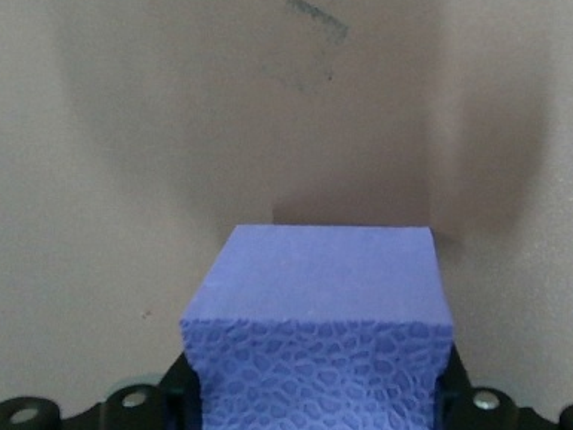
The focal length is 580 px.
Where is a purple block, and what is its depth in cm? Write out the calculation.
Position in the image: (319, 326)
Endpoints: (191, 363), (445, 363)
Apparent size = 445 - 191 = 254 px
Real size ≈ 5.6 cm
Distance from the camera = focal length * real size / apparent size = 580 * 5.6 / 254 = 12.8 cm
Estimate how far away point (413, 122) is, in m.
0.167
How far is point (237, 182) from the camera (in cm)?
18.2
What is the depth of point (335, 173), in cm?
17.6
